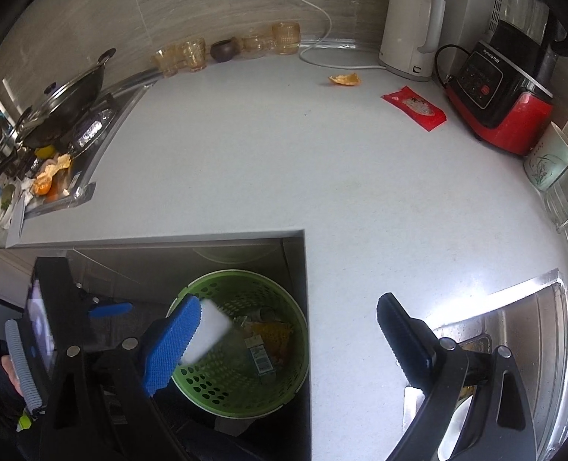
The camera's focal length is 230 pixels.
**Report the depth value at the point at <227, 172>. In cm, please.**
approx. 29.4 centimetres

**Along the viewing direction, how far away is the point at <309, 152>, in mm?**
approx. 298 millimetres

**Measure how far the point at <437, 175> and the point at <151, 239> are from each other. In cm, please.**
approx. 40.1 centimetres

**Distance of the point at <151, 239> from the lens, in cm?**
approx. 26.5 centimetres

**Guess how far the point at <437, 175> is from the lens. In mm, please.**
approx. 268 millimetres

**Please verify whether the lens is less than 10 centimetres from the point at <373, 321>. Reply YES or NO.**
NO

